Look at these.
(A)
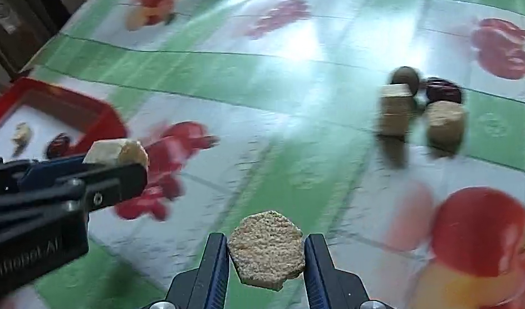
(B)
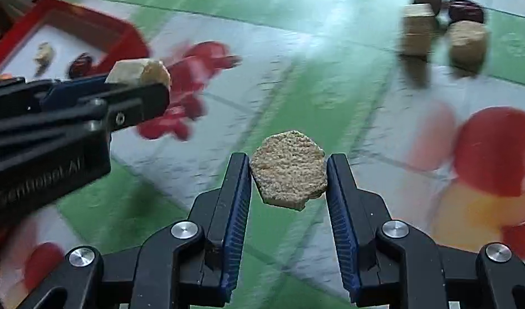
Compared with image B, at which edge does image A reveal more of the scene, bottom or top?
top
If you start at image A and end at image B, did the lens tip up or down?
down
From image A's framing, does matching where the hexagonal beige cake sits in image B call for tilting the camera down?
yes
